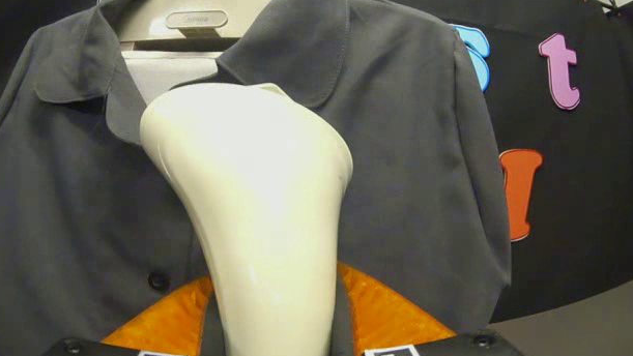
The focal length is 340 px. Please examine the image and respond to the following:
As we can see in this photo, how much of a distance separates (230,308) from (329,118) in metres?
0.137

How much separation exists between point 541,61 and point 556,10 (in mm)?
322

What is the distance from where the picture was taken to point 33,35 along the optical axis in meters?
0.217

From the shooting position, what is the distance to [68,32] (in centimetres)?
21.3

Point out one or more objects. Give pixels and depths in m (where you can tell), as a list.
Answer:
- cream hanger stand [213, 2]
- dark grey shirt [405, 156]: 0.204 m

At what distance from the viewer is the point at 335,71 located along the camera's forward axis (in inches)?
7.90

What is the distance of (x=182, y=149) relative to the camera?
0.380 feet

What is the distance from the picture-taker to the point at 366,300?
4.53 inches

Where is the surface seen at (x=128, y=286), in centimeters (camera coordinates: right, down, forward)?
(-12.1, 8.9, 19.3)

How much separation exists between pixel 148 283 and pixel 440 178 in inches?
7.89

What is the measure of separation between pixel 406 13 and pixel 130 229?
0.267 meters

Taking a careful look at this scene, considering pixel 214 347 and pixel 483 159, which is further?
pixel 483 159

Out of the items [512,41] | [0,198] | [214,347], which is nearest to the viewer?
[214,347]

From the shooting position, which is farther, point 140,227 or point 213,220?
point 140,227

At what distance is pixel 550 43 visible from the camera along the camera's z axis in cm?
91.0

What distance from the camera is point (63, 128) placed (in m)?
0.194

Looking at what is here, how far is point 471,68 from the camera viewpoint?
22.1cm

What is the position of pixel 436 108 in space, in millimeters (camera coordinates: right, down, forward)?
(80, -50, 208)
